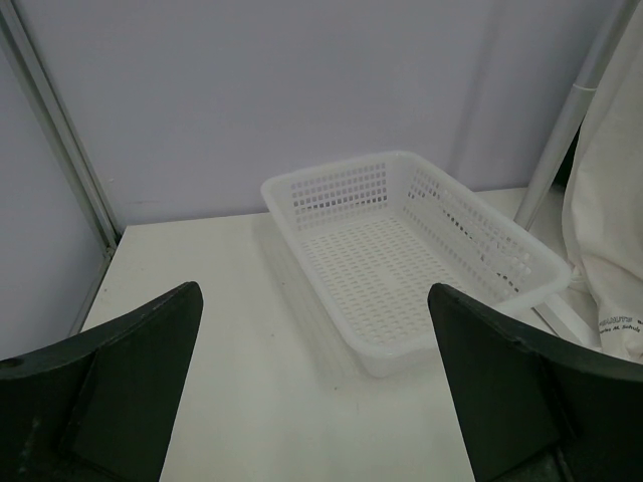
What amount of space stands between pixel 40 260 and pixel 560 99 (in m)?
0.814

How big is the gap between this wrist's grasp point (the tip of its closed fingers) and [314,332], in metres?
0.348

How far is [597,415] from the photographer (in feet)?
0.202

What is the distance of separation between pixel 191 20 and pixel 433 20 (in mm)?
328

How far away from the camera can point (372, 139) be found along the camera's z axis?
64.1 centimetres

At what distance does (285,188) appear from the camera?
585 mm

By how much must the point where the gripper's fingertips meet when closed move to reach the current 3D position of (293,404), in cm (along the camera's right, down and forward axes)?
(-2.9, 14.9, 26.3)

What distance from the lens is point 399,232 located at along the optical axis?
63.2 cm

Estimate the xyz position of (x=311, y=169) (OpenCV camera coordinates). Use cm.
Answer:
(-1.7, -11.6, 60.0)

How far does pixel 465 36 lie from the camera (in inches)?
22.09

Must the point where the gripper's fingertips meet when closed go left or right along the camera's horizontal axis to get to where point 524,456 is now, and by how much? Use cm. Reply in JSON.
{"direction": "right", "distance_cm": 4.5}

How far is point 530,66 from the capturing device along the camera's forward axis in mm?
602

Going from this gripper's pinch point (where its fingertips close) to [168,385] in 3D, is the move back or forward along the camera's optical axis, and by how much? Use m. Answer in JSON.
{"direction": "back", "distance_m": 0.033}

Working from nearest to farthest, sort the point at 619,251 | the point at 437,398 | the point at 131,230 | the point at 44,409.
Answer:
the point at 44,409 → the point at 437,398 → the point at 619,251 → the point at 131,230

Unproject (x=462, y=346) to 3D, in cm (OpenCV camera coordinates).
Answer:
(4.2, 3.1, 11.8)

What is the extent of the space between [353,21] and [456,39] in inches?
6.15

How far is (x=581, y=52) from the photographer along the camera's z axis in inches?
23.62

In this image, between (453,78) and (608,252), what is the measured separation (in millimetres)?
327

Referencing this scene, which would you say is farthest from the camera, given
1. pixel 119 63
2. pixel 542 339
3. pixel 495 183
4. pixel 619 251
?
pixel 495 183

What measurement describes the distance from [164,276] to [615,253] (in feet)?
1.967

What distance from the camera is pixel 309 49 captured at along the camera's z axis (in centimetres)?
54.3

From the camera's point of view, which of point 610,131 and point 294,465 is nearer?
point 294,465

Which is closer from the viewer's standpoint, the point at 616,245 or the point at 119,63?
the point at 616,245

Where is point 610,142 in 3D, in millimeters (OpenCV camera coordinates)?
(362, -130, 489)

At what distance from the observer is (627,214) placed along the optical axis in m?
0.473

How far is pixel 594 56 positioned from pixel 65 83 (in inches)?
24.87
